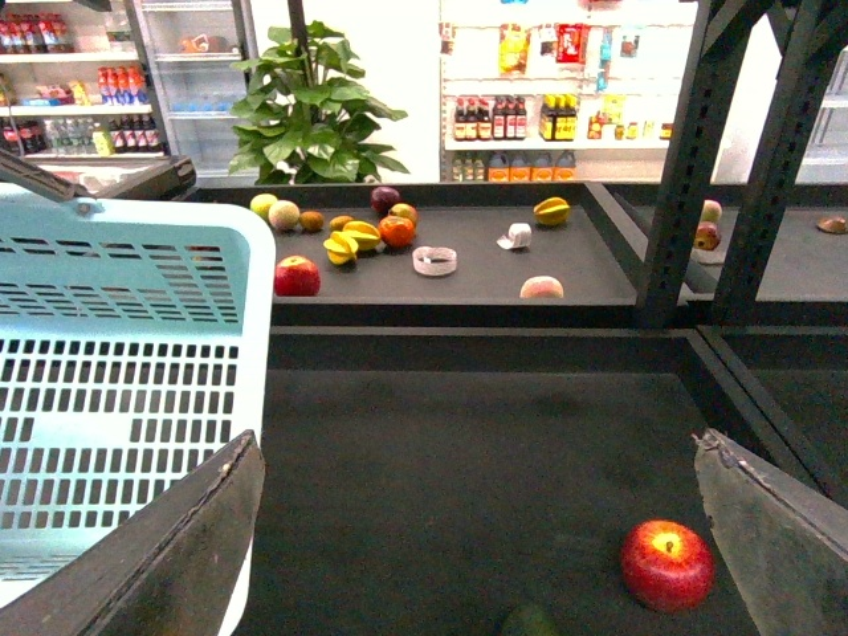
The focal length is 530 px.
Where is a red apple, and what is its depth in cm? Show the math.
Location: (665, 563)
Edges: (667, 520), (667, 612)
Span in the image = 612 - 520 = 92 px
Real span: about 8.2 cm
Depth = focal length * real span / span in the image = 530 * 8.2 / 92 = 47.2 cm
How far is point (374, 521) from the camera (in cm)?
60.0
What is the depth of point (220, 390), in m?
0.480
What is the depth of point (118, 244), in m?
0.360
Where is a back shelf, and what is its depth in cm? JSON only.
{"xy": [477, 284], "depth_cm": 110.5}
